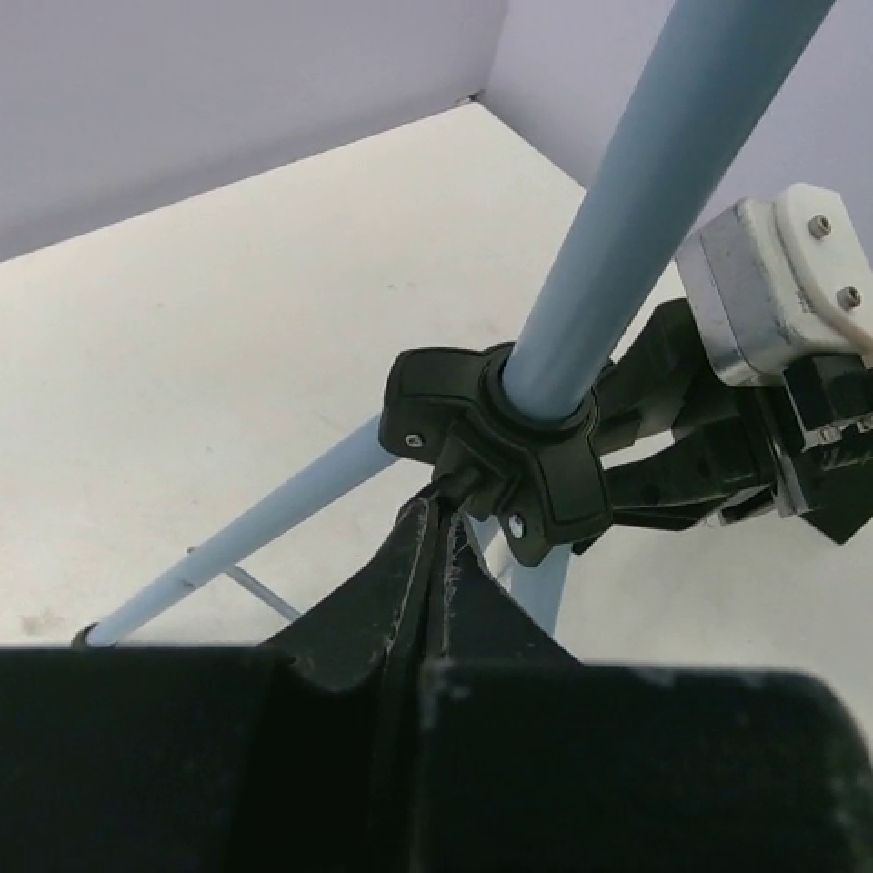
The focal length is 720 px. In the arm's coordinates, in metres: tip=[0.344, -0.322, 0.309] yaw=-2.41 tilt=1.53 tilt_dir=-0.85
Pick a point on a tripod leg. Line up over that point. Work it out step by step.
Tripod leg: at (537, 586)
Spot straight below the gripper: (316, 795)
Error right in the image: about 0.028 m
Error up in the image: about 0.000 m
Image right, in the arm's axes = (cos(yaw), sin(yaw)) = (cos(-2.41), sin(-2.41)) = (-0.744, -0.668)
Image up, in the arm's axes = (-sin(yaw), cos(yaw)) = (0.668, -0.744)
Move = error right * image right + error up * image up = 0.028 * (-0.744, -0.668) + 0.000 * (0.668, -0.744) = (-0.021, -0.019) m
Goal = tip + move = (0.344, -0.322) + (-0.021, -0.019) = (0.323, -0.341) m
Length of the move = sqrt((-0.021)^2 + (-0.019)^2) = 0.028 m
Lined up already (within 0.02 m)? 0.028 >= 0.02, so no
